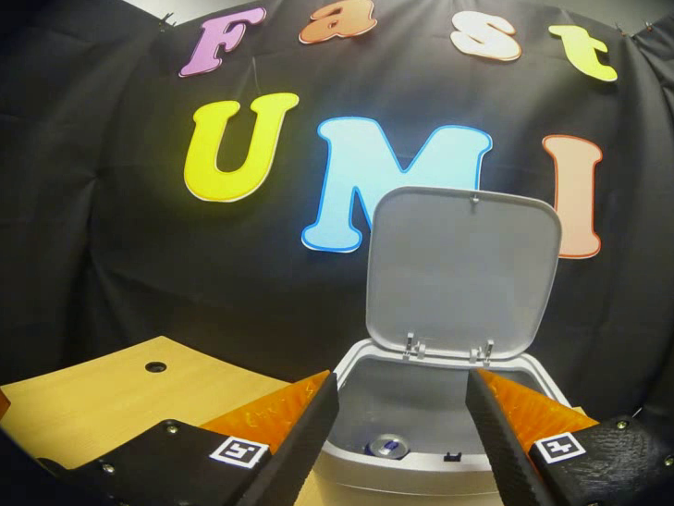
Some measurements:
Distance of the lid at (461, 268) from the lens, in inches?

Roughly 10.5 inches from the viewpoint.

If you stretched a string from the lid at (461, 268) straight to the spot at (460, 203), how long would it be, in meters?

Around 0.072 meters.

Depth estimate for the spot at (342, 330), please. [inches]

It's about 22.6 inches away.

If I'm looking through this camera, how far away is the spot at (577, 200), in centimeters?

Around 45.2 centimeters.

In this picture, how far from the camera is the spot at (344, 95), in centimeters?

The depth is 55.4 centimeters.

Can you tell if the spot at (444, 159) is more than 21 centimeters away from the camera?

yes

